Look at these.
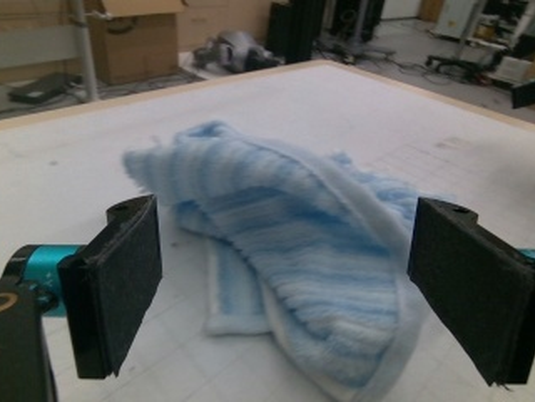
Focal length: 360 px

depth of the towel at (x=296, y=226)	19.9 cm
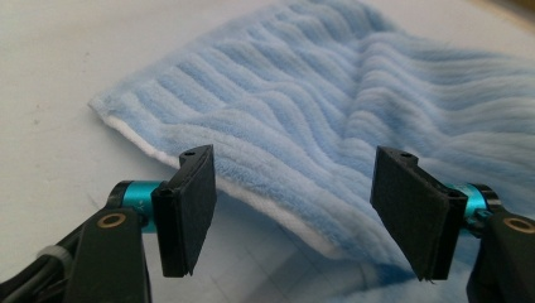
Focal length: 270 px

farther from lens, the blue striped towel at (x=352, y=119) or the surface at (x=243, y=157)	The blue striped towel at (x=352, y=119)
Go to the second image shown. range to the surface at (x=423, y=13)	35.7 cm
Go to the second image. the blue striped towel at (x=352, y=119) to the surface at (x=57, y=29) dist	22.6 cm
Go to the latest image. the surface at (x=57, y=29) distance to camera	20.1 cm
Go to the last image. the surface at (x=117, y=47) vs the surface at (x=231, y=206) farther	The surface at (x=117, y=47)
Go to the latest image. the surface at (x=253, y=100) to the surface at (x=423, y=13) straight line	31.8 cm
